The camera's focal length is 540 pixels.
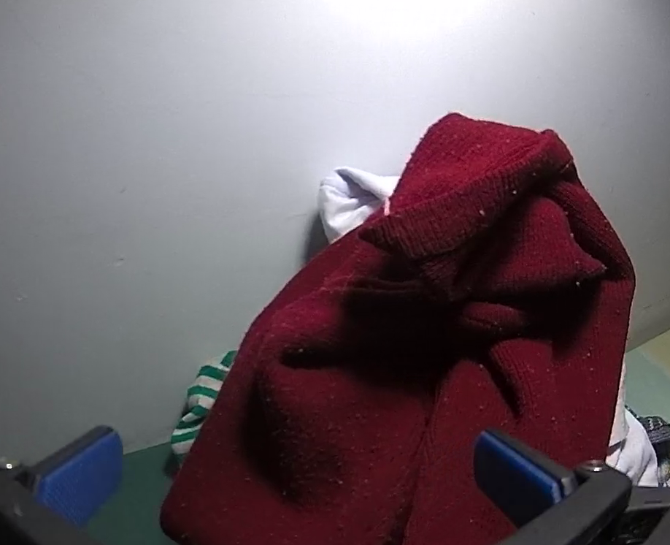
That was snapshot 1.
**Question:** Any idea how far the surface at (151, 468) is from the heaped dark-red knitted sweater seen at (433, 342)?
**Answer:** They're about 30.3 cm apart.

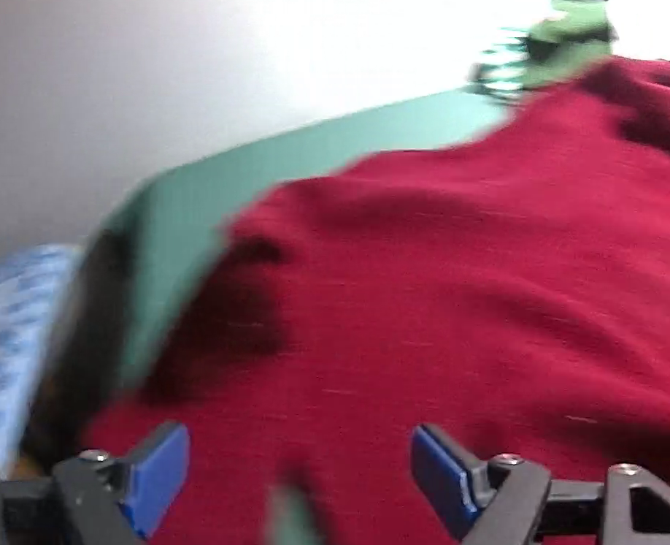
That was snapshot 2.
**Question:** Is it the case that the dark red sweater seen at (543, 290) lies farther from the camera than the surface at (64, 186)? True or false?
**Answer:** False.

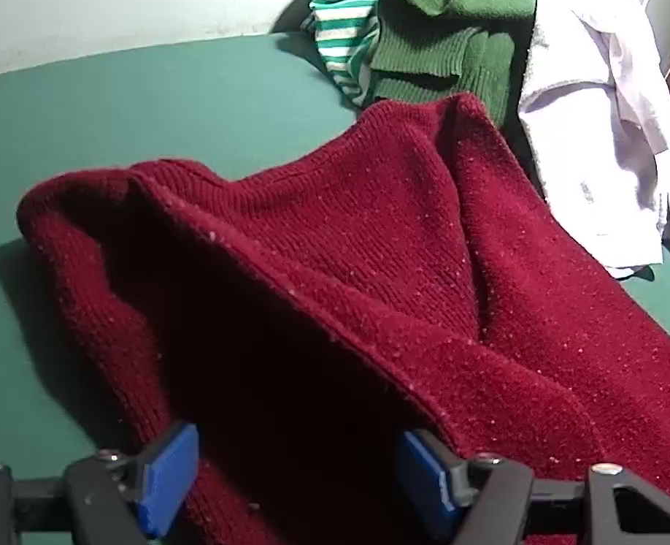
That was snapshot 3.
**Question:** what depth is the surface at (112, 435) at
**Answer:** It's about 17.3 cm away.

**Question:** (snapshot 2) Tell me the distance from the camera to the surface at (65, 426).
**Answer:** It's 59.2 cm away.

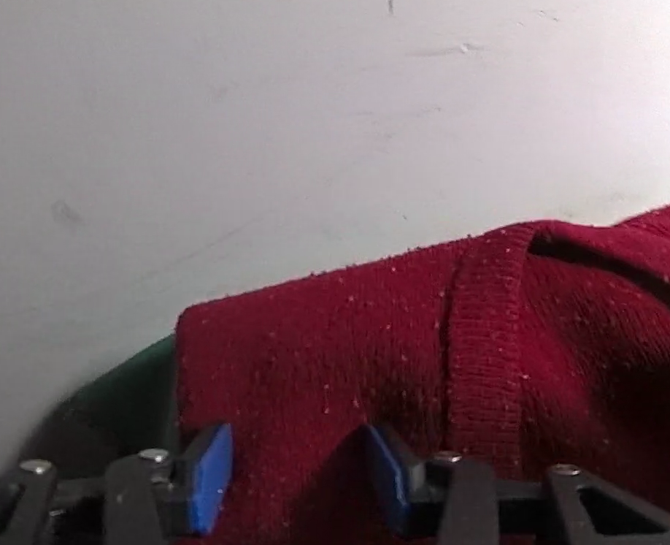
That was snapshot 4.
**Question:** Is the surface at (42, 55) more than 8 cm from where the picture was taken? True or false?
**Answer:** True.

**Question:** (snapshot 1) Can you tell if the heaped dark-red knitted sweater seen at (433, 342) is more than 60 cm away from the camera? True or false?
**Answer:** False.

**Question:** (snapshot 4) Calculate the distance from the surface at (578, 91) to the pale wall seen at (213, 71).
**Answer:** The distance is about 13.1 cm.

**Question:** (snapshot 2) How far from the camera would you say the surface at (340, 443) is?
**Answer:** Roughly 26.0 cm.

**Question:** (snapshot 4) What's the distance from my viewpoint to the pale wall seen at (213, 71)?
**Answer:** Roughly 15.8 cm from the viewpoint.

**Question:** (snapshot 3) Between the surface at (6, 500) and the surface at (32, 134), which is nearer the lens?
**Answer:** The surface at (6, 500) is closer to the camera.

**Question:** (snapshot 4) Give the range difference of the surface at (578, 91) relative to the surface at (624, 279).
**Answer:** I'd say 2.6 cm.

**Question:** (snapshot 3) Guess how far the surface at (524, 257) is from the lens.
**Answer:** Its depth is about 27.9 cm.

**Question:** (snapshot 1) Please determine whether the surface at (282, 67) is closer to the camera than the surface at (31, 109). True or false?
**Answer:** False.

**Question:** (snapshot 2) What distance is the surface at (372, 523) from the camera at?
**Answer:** Depth: 22.3 cm.

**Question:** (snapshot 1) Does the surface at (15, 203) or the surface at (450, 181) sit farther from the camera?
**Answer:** Looks like the surface at (15, 203).

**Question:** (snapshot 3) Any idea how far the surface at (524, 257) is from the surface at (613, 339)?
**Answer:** They're about 6.5 cm apart.

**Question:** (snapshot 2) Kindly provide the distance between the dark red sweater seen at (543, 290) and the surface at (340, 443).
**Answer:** 15.5 cm or so.

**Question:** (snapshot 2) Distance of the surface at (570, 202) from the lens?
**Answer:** I'd say 38.8 cm.

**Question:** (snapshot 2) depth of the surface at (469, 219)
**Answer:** Roughly 38.5 cm.

